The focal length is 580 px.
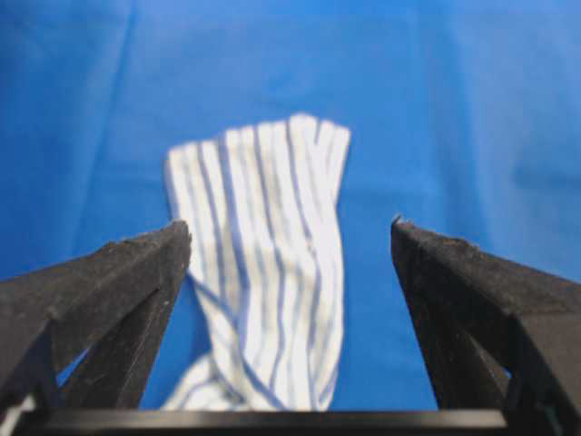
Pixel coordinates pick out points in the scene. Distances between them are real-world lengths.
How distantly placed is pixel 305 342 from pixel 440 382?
0.812 ft

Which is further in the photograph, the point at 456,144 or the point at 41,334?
the point at 456,144

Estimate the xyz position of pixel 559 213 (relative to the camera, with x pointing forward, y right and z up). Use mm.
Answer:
(416, 202, 0)

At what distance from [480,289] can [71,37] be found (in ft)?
1.706

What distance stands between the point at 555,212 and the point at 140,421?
0.399 metres

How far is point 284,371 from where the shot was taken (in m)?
0.359

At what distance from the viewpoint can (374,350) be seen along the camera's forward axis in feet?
1.225

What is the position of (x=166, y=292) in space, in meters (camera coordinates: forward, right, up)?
(0.148, -0.029, -0.020)

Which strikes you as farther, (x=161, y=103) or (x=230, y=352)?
(x=161, y=103)

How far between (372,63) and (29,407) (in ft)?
1.503

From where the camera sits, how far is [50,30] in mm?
541

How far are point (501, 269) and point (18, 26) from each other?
0.554 metres

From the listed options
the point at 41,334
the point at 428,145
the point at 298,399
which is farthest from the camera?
the point at 428,145

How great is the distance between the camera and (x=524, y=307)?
94 mm

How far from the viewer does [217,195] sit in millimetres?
434

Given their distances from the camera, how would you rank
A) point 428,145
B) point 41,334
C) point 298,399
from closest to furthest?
point 41,334
point 298,399
point 428,145

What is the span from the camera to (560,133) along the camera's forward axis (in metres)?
0.452

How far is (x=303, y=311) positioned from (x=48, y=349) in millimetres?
295

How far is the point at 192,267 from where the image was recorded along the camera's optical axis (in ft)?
1.313

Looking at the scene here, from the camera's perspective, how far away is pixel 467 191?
42.9cm

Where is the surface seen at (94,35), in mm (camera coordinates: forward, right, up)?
(535, -173, 165)

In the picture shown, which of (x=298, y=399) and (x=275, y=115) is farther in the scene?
(x=275, y=115)

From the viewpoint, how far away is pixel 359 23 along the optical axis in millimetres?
525
